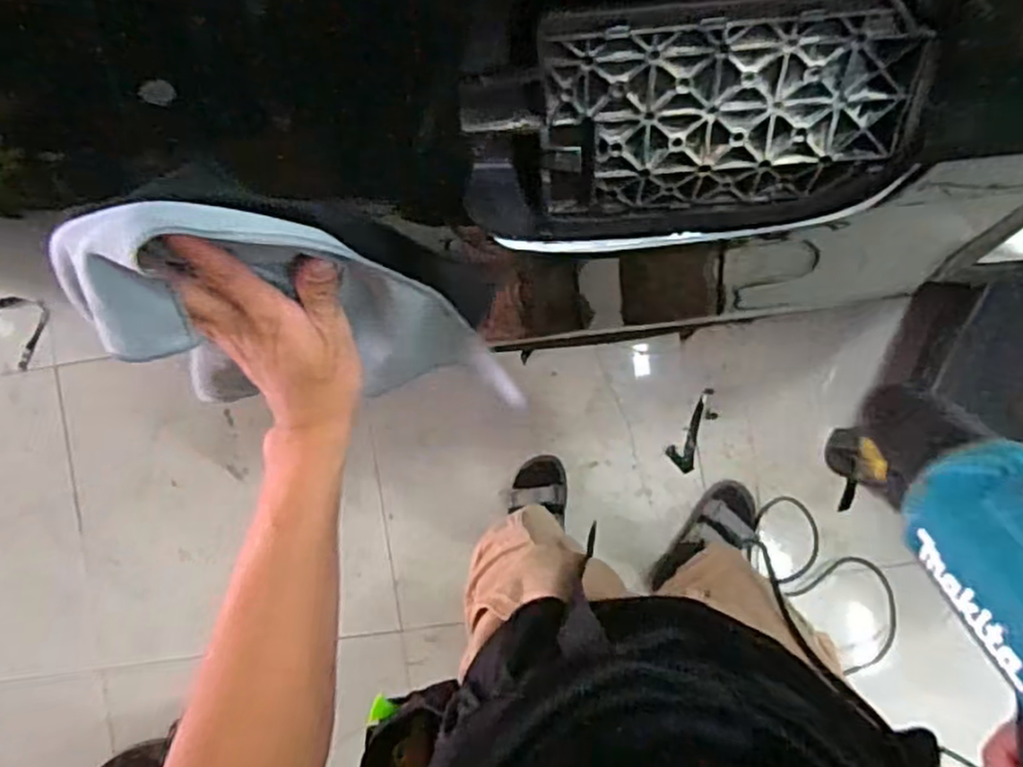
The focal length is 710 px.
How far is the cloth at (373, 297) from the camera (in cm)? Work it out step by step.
Opposite edges: (50, 237), (523, 402)
True span ≈ 28.0 cm
Span in the image = √((523 - 50)² + (402 - 237)²) = 501 px
Depth = focal length · true span / span in the image = 710 · 28.0 / 501 = 39.7 cm
